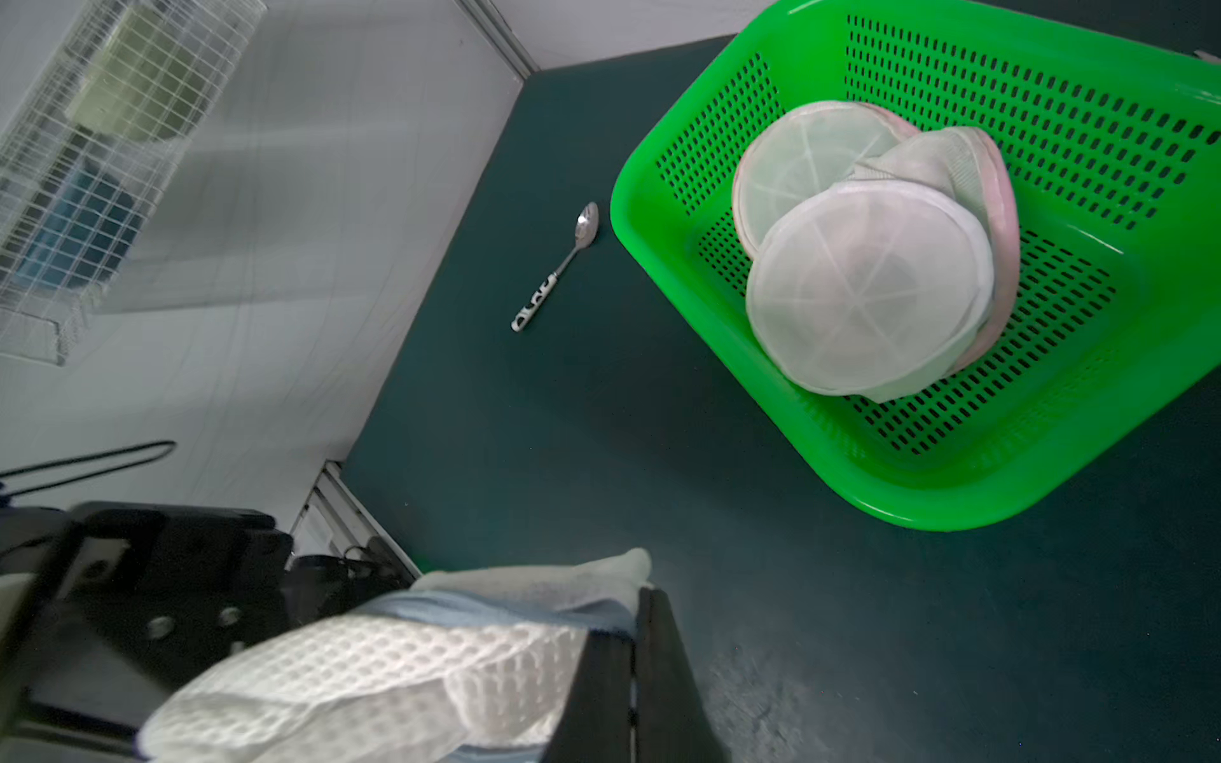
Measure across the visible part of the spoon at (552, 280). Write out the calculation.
Actual size ≈ 17.4 cm
Edge pixels: (521, 330), (598, 209)
Apparent size = sqrt((598 - 521)^2 + (330 - 209)^2) = 143 px
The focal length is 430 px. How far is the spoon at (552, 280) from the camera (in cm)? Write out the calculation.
Depth = focal length * actual size / apparent size = 430 * 17.4 / 143 = 52.3 cm
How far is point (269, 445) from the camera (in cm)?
63.7
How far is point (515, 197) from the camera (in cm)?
67.8
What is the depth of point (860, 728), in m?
0.274
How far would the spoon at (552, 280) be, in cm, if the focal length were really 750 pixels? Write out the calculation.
Depth = focal length * actual size / apparent size = 750 * 17.4 / 143 = 91.3 cm
